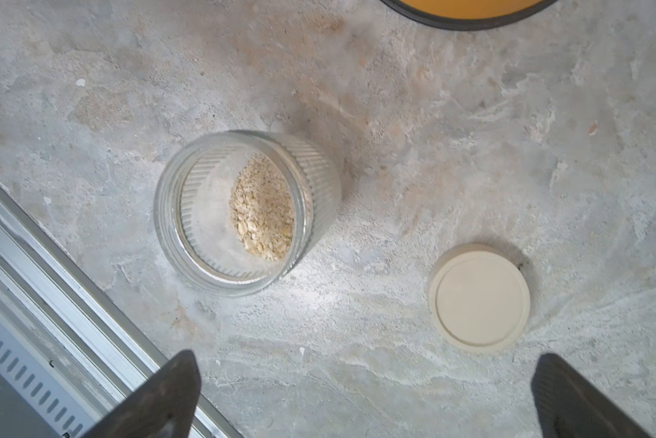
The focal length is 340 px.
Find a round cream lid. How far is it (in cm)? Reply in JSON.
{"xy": [476, 286], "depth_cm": 28.0}
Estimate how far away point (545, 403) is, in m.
0.088
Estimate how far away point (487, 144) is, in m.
0.288
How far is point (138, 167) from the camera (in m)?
0.318
